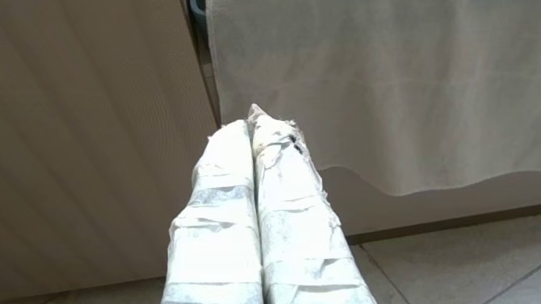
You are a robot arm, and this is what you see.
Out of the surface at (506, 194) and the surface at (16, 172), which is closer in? That would be the surface at (16, 172).
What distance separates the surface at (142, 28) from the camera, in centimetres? It's 35.8 centimetres away.
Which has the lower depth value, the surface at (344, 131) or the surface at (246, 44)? That would be the surface at (246, 44).
